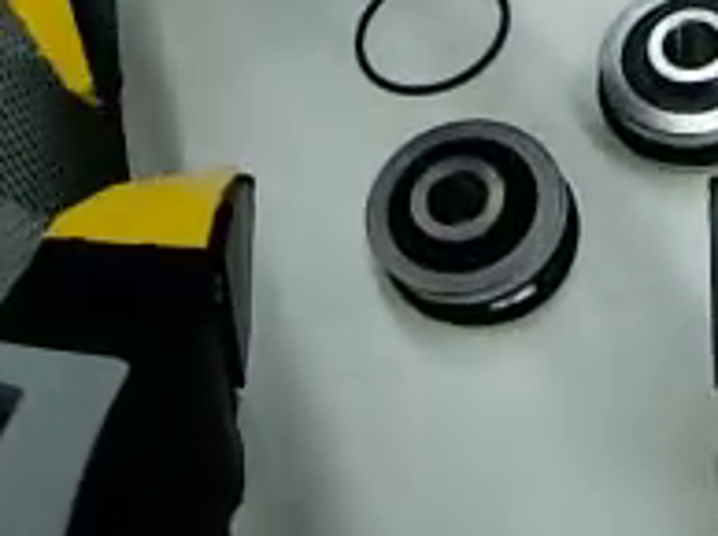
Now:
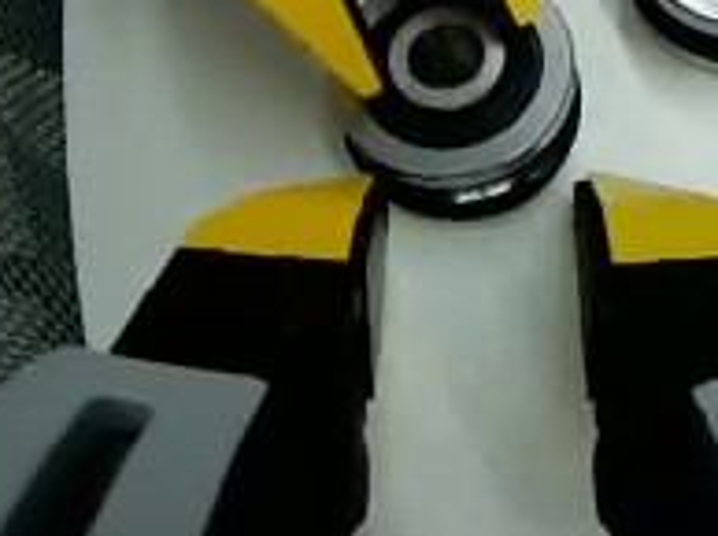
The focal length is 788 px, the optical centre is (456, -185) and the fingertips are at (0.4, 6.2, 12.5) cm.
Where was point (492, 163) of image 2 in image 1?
[502, 278]
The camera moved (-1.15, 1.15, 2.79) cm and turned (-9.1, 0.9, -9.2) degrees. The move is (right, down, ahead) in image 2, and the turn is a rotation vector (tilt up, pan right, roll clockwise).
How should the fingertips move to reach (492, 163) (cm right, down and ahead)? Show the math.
Same point in image 1: (502, 278)
Lens distortion: too large to triangulate
Estimated depth ≈ 11.3 cm
Right of the camera ≈ 0.5 cm
Down from the camera ≈ 5.4 cm
From the fingertips = (right, down, depth) − fingertips = (0.5, 5.4, 11.3) − (0.4, 6.2, 12.5) = (0.1, -0.8, -1.2) cm
Would closing now pinch that exact spot? yes
